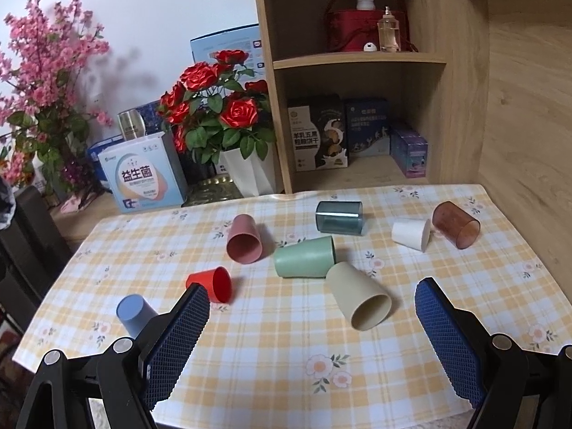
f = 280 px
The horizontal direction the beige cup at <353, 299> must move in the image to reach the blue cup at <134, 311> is left.
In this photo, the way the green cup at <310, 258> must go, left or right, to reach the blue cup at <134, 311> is left.
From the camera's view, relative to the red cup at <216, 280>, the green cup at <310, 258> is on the right.
